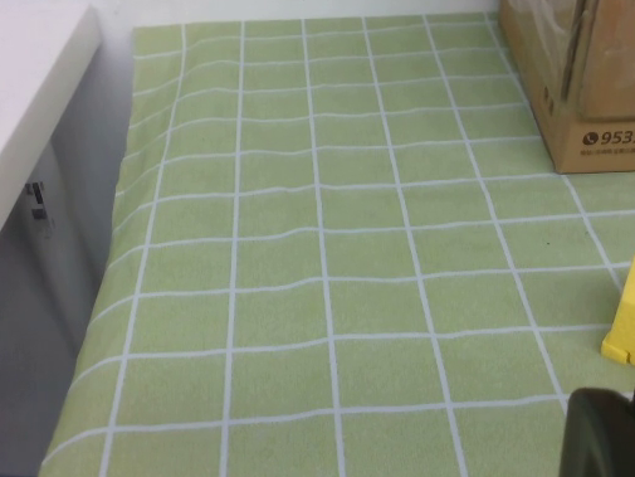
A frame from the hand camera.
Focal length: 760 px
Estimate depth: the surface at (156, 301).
39.4 centimeters
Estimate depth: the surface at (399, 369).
35.0 centimeters
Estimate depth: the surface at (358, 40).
61.0 centimeters
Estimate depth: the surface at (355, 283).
39.6 centimeters
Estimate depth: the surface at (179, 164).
49.1 centimeters
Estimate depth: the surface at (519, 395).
33.5 centimeters
